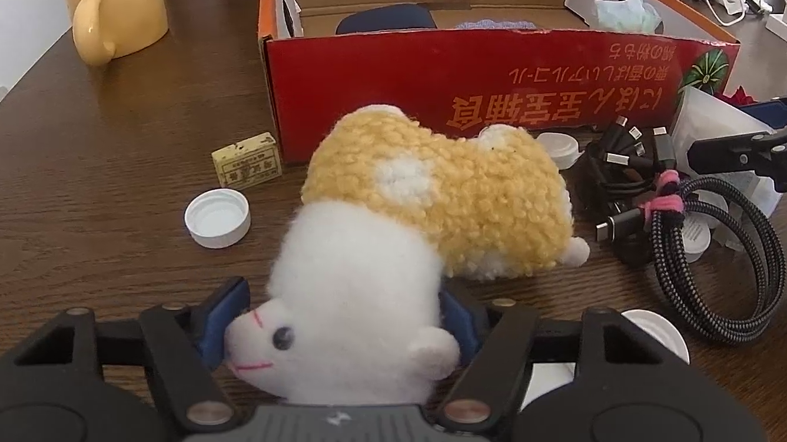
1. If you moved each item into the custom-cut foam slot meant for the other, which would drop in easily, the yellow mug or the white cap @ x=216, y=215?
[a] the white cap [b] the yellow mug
a
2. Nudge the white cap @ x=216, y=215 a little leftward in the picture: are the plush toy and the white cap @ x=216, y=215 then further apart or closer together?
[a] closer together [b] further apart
b
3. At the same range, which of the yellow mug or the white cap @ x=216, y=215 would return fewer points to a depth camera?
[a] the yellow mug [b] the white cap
b
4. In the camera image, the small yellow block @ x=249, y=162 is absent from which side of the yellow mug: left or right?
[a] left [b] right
a
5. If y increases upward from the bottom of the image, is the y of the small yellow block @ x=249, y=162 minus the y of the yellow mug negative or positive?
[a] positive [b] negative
b
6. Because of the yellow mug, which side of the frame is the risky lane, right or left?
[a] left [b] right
a
